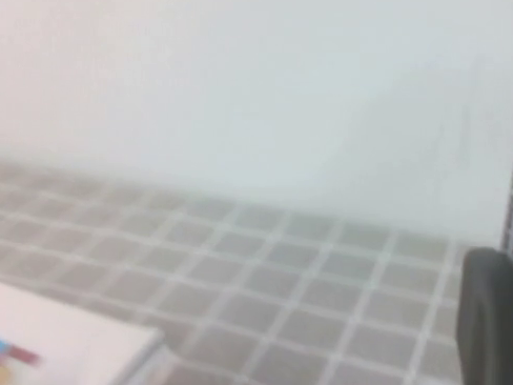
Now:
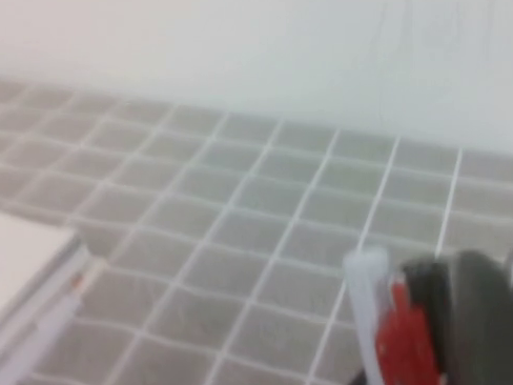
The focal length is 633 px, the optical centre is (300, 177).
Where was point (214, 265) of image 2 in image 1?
[278, 360]
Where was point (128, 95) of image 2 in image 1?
[192, 190]
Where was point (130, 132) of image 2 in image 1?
[194, 225]
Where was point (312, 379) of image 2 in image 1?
out of view
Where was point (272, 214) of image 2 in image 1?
[331, 308]
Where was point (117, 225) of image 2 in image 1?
[185, 318]
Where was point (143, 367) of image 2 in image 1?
out of view
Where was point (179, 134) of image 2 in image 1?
[239, 227]
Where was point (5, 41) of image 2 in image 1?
[82, 142]
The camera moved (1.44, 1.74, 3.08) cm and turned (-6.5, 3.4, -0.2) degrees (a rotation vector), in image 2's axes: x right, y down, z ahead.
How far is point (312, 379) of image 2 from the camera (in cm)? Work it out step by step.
Match in image 1: out of view, so can't triangulate
Estimated depth: about 34.3 cm
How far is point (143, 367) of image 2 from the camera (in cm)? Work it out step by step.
Match in image 1: out of view, so can't triangulate
Estimated depth: about 35.3 cm
